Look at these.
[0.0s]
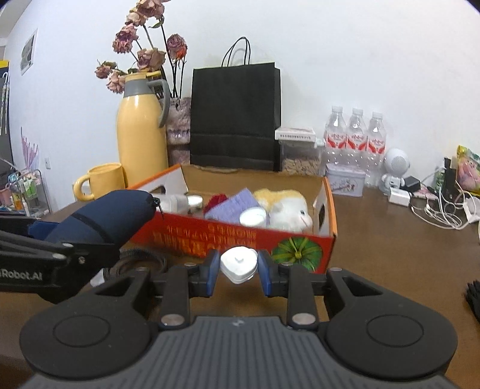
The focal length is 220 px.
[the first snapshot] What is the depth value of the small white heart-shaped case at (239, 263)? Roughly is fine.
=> 0.14 m
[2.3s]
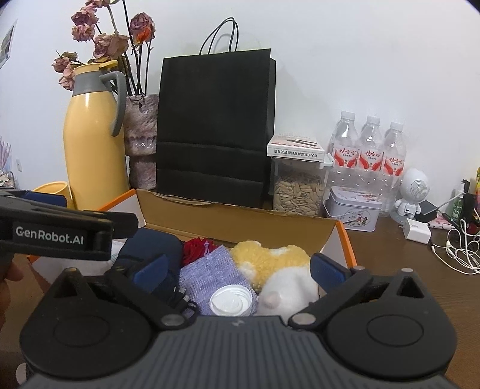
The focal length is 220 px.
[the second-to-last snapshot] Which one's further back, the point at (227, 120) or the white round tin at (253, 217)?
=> the point at (227, 120)
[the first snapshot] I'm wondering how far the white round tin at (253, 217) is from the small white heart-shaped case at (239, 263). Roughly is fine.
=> 0.21 m
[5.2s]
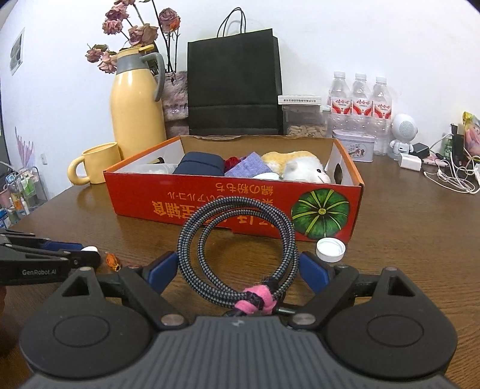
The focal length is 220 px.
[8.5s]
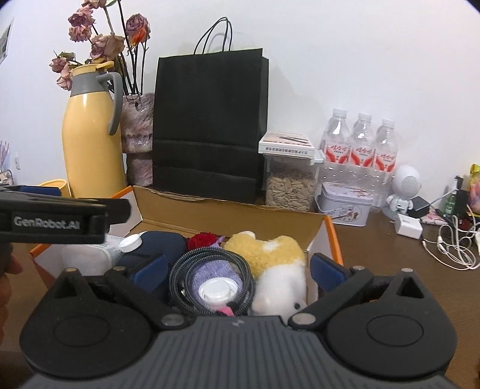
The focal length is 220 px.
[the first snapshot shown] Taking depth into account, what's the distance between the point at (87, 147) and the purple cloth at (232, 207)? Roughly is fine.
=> 1.02 m
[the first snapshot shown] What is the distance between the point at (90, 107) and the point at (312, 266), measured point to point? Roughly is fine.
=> 1.17 m
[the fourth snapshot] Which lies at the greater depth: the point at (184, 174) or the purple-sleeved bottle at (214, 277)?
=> the point at (184, 174)
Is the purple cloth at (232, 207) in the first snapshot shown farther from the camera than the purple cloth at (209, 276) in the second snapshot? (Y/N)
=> Y
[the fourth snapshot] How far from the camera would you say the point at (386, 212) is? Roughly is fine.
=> 0.46 m
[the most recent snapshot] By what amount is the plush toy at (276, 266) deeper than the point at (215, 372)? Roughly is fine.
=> 0.19 m
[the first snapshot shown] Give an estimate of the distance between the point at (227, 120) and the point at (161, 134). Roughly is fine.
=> 0.18 m
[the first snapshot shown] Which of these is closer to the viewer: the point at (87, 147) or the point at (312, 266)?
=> the point at (312, 266)
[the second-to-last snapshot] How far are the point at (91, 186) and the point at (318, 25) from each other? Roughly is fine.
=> 0.73 m
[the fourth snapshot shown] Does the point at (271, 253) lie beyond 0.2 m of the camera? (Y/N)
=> Y
